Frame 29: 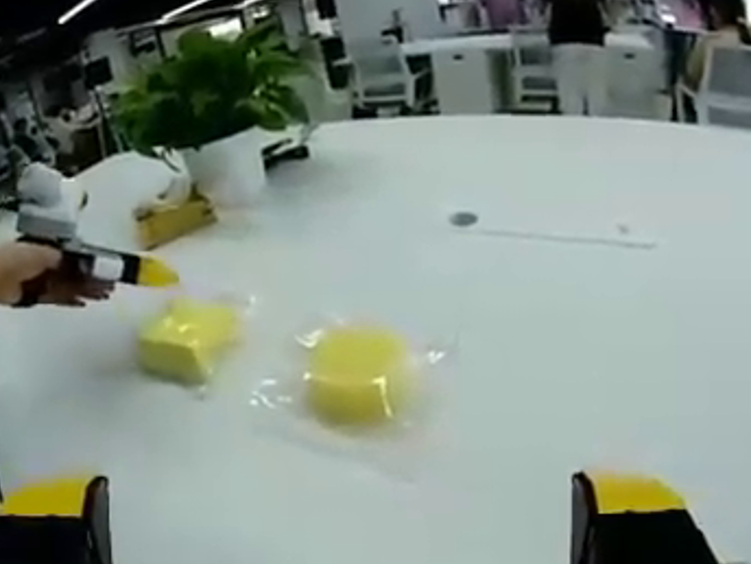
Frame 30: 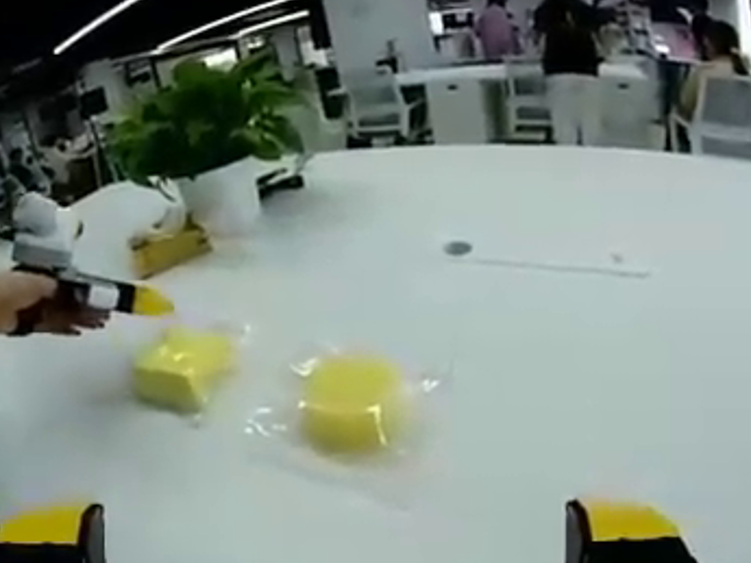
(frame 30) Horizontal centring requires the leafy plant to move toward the right.
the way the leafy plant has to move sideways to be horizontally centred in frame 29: right.
